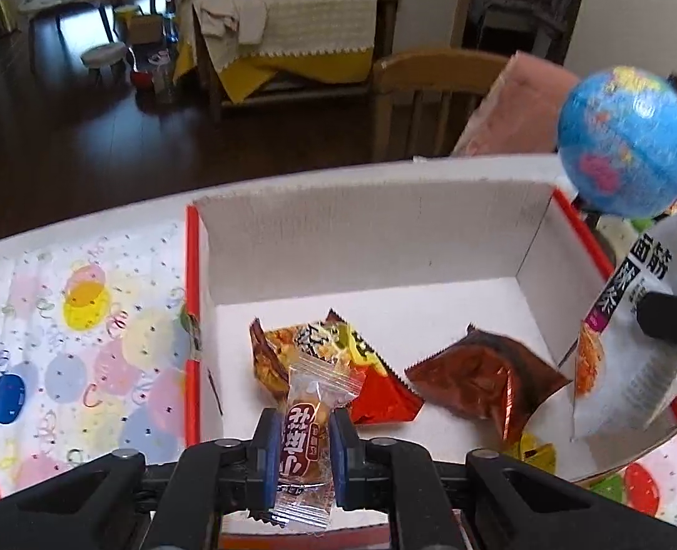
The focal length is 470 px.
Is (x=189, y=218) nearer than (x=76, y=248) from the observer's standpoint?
Yes

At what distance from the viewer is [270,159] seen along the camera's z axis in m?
1.793

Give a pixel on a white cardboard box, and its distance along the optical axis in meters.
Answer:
(360,242), 0.349 meters

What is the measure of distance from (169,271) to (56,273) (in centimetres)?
11.4

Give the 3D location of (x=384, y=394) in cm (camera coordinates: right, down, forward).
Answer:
(2.9, 7.3, 28.1)

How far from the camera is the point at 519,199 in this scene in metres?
0.346

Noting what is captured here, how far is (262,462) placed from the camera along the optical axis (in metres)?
0.097

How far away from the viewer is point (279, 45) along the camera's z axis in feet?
5.458

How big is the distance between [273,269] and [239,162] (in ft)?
5.023

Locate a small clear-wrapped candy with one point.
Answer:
[306, 436]

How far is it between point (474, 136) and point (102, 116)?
193.1cm

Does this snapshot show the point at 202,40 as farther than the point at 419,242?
Yes

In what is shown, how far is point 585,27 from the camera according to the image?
91.7 cm

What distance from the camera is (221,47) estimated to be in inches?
62.79

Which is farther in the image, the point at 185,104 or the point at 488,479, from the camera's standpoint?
the point at 185,104

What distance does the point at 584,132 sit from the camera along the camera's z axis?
0.333m

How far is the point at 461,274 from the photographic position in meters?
0.397

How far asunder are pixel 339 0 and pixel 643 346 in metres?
1.787

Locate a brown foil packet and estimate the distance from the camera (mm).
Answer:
(485, 386), 283 mm

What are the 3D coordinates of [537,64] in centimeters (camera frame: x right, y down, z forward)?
(36.1, -38.2, 73.1)

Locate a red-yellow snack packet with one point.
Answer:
(328, 355)
